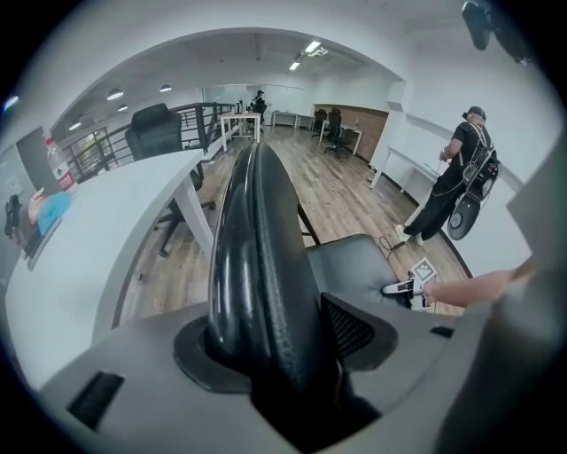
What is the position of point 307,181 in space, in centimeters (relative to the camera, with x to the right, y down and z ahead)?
(32.5, -69.0, 189.0)

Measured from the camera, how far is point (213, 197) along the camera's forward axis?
4.620ft

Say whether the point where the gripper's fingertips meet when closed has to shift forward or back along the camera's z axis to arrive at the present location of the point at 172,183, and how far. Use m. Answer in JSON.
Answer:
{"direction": "forward", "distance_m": 0.102}

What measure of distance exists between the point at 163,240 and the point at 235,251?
4.044 ft

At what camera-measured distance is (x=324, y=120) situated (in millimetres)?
3896

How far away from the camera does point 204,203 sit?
3.899 feet

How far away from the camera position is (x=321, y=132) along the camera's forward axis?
4.000 m

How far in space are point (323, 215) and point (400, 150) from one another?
2575 mm

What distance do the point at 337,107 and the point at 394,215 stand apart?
4.674m

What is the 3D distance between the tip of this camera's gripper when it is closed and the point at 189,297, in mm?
964

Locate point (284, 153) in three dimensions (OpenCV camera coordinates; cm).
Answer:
(-2.0, -163.2, 271.1)

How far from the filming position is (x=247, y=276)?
0.240 feet

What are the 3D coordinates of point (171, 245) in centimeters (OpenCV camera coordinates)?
(-97.3, 14.4, 93.5)

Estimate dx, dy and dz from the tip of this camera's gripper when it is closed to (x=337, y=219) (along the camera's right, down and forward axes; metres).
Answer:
(0.541, -0.148, 1.267)

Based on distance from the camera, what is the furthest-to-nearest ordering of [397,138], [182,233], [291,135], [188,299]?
[291,135] → [397,138] → [182,233] → [188,299]

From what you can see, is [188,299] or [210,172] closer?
[188,299]

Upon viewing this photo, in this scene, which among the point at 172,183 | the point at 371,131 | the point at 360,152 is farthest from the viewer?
the point at 360,152

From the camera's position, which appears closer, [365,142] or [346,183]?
[346,183]

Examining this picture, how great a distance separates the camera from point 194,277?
2.648 feet

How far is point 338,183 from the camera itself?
6.588 ft

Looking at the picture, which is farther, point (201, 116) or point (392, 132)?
point (392, 132)

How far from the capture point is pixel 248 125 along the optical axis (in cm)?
414.4

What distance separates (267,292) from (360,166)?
370.4cm

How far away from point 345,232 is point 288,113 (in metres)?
6.889

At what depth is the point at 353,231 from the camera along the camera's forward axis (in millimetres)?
1272

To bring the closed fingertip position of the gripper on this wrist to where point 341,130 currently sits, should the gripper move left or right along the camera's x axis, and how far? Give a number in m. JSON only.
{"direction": "right", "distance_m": 1.519}

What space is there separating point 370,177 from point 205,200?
3004mm
